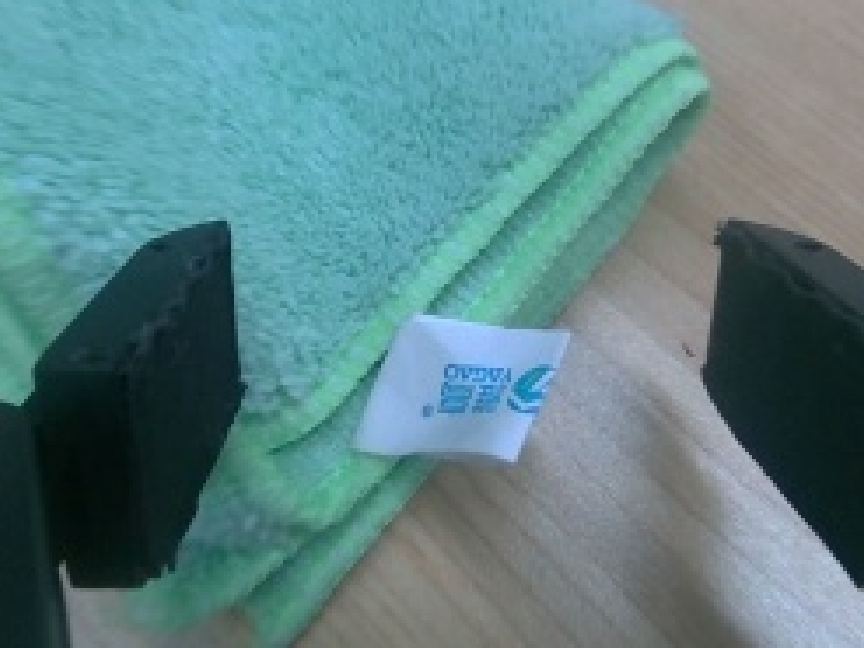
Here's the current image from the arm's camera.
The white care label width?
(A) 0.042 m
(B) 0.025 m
(B) 0.025 m
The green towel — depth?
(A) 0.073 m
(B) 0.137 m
(B) 0.137 m
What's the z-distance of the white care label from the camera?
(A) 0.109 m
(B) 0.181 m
(A) 0.109 m
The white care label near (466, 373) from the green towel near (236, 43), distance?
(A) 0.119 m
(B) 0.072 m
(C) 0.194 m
(B) 0.072 m
